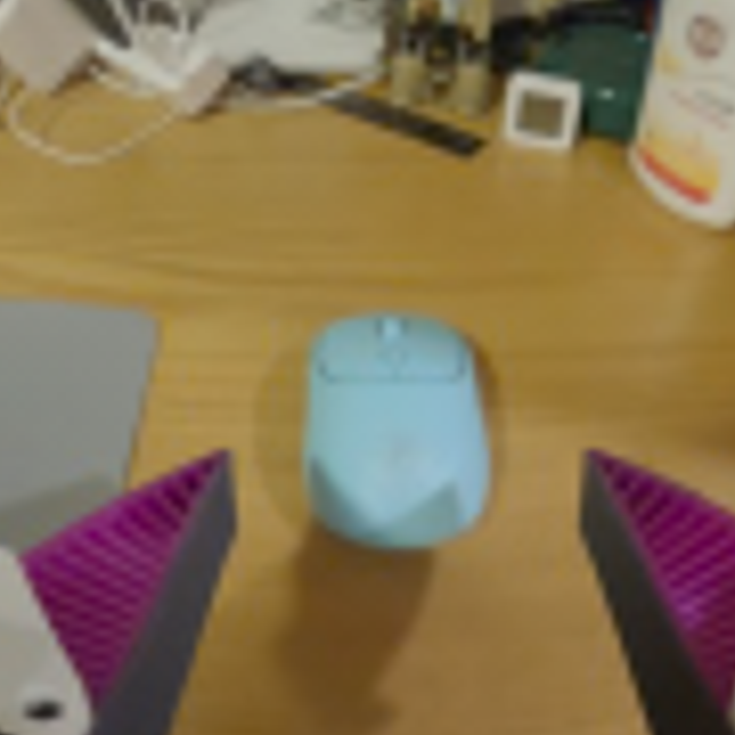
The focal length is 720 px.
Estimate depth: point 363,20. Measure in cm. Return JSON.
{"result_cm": 48.1}
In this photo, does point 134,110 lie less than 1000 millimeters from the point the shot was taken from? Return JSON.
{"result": true}
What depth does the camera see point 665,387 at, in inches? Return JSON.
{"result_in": 11.5}
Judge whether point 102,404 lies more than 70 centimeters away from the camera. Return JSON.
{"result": false}
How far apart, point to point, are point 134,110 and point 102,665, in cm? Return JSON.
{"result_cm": 43.3}
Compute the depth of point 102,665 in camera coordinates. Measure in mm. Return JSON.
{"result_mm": 89}
